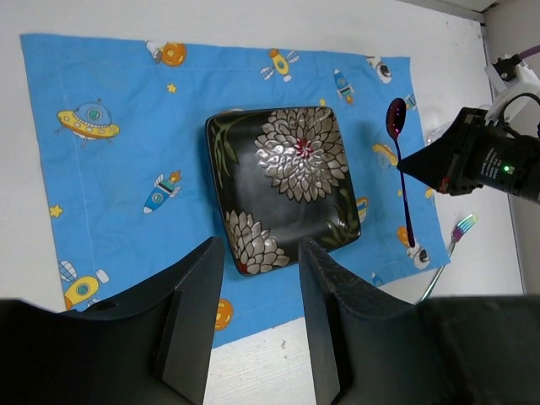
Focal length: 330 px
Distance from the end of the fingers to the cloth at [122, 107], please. I'd put it at 0.286 meters.
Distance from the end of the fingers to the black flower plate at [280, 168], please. I'd put it at 0.286 meters.
